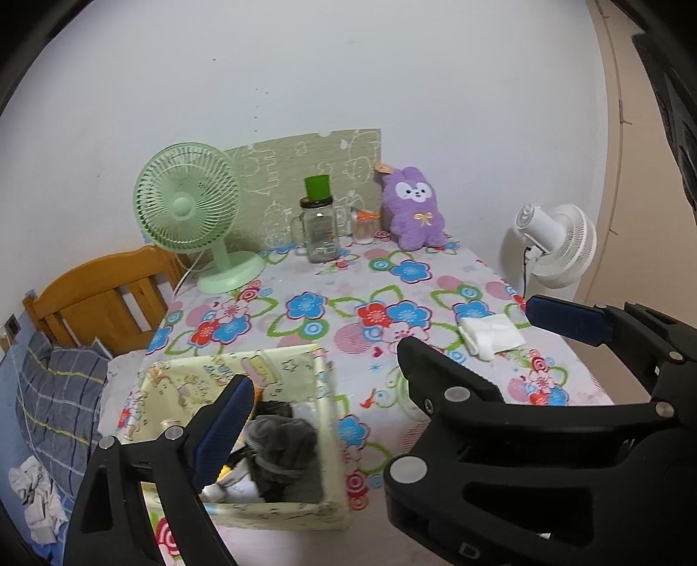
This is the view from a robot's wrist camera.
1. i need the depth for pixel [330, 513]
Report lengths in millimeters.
130 mm.
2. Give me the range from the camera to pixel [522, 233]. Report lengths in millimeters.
Around 665 mm.
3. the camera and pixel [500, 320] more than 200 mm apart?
yes
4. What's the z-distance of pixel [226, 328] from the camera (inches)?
That's 17.1 in.
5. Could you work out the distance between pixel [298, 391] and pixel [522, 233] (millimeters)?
Approximately 755 mm.
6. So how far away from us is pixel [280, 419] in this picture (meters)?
I'd say 0.195 m.
